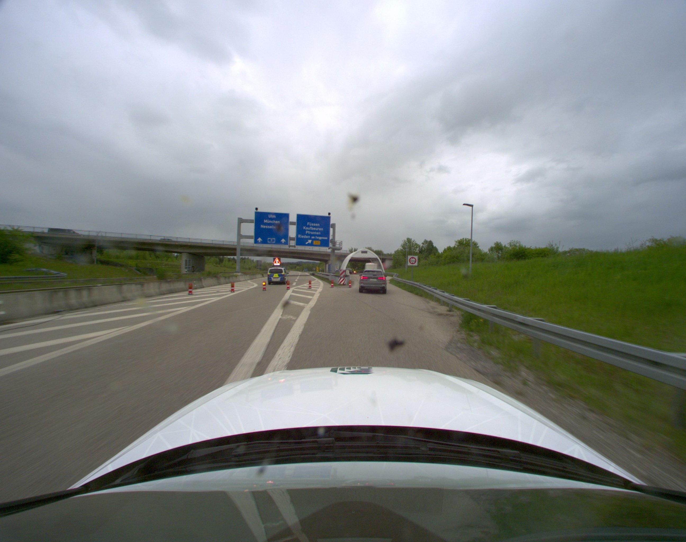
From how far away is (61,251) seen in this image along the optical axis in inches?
2153

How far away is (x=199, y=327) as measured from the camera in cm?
695

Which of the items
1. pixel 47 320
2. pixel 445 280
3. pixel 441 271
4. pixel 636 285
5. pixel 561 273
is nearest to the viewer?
pixel 47 320

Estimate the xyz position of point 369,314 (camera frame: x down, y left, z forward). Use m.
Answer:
(1.53, -0.74, 8.80)

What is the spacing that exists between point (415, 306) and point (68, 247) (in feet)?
258

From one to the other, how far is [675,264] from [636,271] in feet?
3.47

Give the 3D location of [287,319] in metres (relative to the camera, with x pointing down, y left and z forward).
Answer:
(1.55, 1.91, 8.10)

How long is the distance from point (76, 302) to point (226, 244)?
205 feet

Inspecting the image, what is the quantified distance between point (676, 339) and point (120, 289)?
19291 millimetres

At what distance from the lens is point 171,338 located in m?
5.86

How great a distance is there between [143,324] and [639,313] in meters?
13.6

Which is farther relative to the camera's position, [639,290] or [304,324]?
[639,290]

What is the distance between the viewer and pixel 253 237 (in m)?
38.9

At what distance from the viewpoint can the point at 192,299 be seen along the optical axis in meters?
13.7

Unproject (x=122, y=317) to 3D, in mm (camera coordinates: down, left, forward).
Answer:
(1578, 7430, 8472)

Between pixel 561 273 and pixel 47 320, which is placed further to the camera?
pixel 561 273

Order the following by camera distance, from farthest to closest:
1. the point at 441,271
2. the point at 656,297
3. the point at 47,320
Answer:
the point at 441,271
the point at 47,320
the point at 656,297

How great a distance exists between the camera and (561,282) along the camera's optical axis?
11582 millimetres

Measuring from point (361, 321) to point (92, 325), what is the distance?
7.79m

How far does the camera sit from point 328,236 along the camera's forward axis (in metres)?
40.9

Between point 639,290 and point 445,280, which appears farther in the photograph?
point 445,280

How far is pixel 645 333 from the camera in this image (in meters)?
5.58

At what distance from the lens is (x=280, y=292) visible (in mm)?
18256
